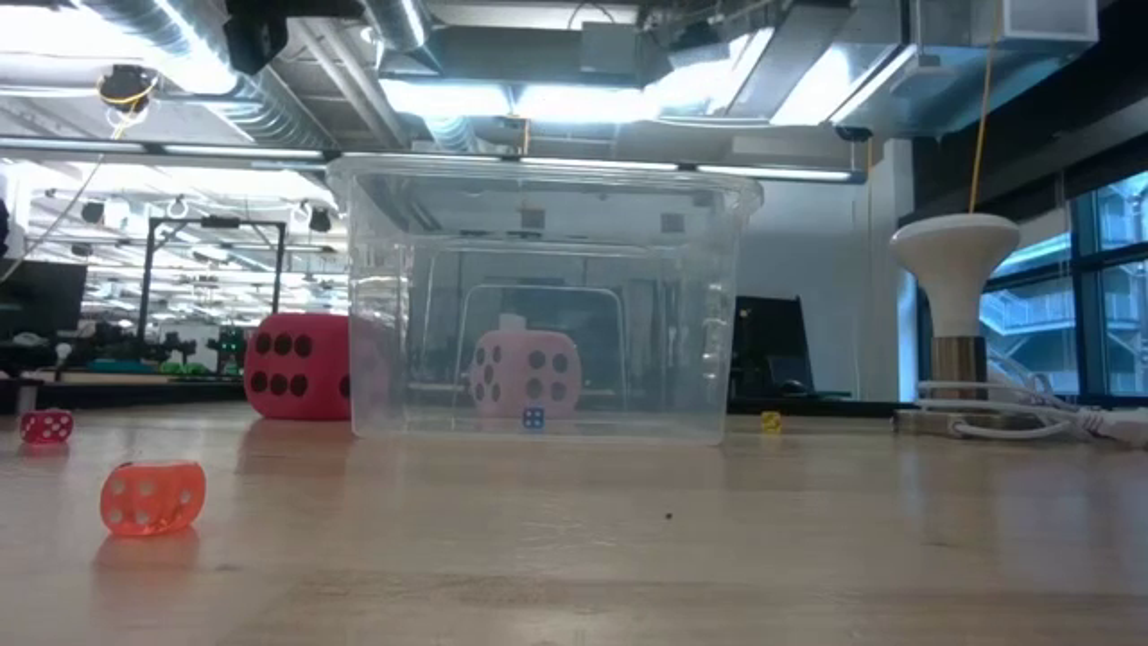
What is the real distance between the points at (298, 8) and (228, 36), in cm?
6.5
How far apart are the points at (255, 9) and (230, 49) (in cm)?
4.9
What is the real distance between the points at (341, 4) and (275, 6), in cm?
4.4
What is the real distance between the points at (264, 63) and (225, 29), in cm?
4.1
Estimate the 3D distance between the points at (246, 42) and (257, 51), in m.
0.035
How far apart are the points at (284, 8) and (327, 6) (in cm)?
3.0
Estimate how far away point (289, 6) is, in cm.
40.9
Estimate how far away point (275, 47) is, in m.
0.475
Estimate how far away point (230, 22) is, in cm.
43.2
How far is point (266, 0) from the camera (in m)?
0.404
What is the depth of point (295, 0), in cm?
40.6
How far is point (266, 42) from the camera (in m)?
0.467
